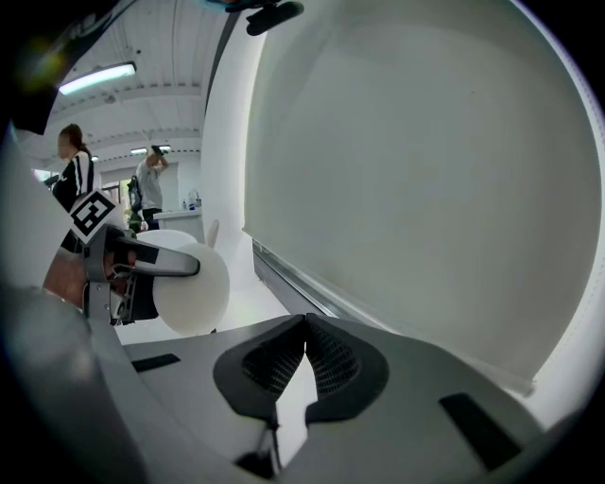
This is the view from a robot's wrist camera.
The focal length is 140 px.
(1) Need the farther of point <183, 223> and point <248, 207> from the camera.
Solution: Comparing point <183, 223> with point <248, 207>, the object at greater depth is point <183, 223>.
(2) What's the distance from my viewpoint to point <260, 218>? Roughly is fine.
Solution: Point <260, 218> sits 47 cm from the camera.
(3) How far from the camera would you say point <232, 129> is? Roughly is fine.
Solution: Along the camera's viewing axis, point <232, 129> is 47 cm out.
